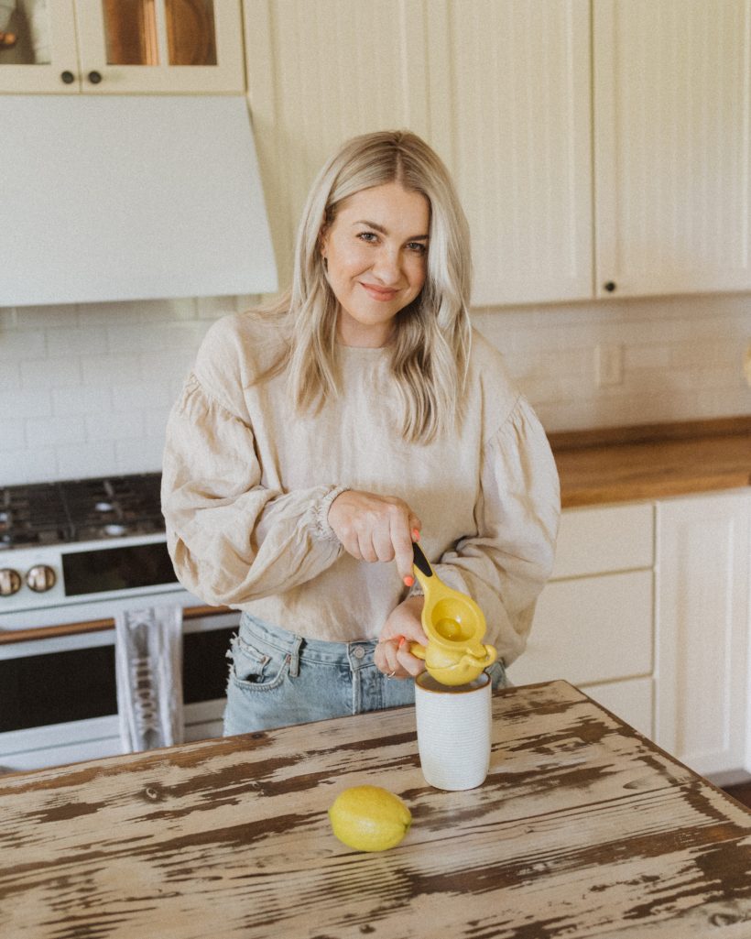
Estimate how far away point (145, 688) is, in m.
2.23
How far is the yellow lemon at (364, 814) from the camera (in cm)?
93.9
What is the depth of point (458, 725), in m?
1.05
